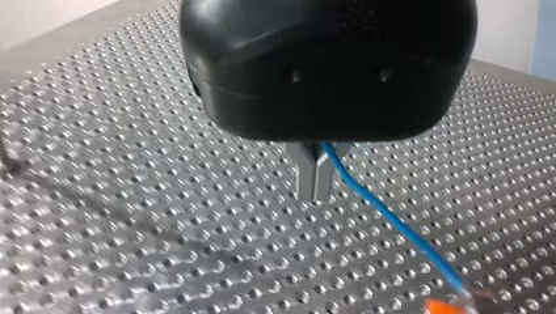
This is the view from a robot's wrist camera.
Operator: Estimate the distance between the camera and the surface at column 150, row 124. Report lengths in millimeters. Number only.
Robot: 377
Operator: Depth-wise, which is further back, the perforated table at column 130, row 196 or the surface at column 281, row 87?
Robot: perforated table at column 130, row 196
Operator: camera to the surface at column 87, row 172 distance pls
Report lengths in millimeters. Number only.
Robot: 315
